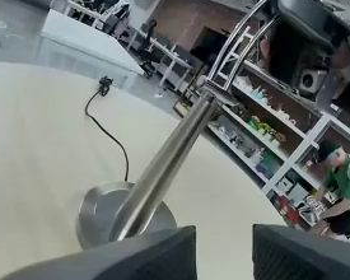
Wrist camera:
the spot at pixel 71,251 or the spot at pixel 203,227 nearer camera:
the spot at pixel 71,251
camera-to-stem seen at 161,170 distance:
0.233 metres
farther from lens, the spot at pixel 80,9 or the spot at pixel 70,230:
the spot at pixel 80,9
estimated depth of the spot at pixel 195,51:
4.082 metres
